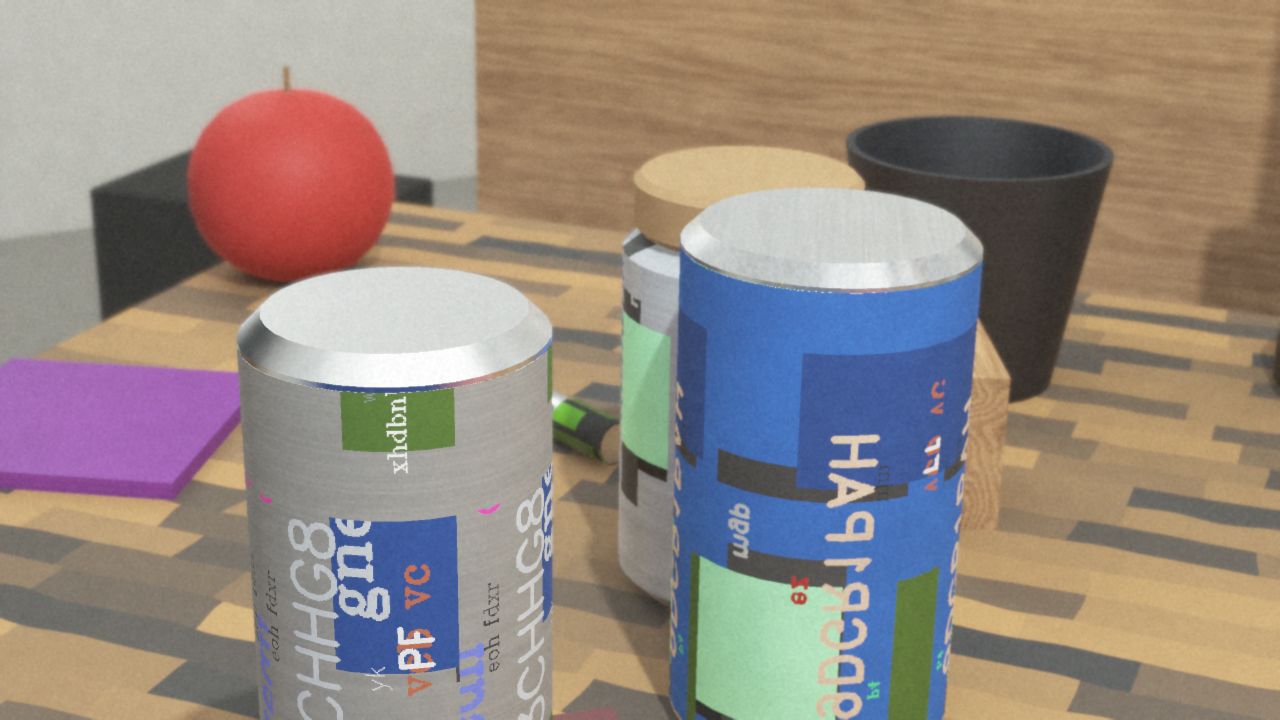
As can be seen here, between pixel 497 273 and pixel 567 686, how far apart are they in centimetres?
32.8

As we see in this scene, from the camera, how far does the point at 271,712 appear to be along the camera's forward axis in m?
0.33

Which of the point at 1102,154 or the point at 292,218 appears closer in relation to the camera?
the point at 1102,154

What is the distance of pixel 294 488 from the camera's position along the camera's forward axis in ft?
1.00

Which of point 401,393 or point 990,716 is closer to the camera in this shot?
point 401,393

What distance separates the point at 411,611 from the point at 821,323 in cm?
11.7

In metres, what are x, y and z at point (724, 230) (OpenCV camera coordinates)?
(0.018, -0.028, 0.406)

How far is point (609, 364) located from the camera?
673 millimetres

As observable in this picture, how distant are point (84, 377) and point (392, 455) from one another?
0.37 metres

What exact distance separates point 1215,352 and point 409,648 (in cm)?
46.0

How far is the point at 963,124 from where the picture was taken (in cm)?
68.1

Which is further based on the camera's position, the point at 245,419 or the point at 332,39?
the point at 332,39

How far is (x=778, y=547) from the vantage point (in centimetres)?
40.6

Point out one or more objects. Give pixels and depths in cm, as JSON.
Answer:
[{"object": "can", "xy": [819, 455], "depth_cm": 39.6}]

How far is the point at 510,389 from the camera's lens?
1.004 ft

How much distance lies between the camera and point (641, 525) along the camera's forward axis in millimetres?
495

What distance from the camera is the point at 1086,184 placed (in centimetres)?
61.3

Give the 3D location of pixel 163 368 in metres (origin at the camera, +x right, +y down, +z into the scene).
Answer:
(-0.163, 0.003, 0.647)
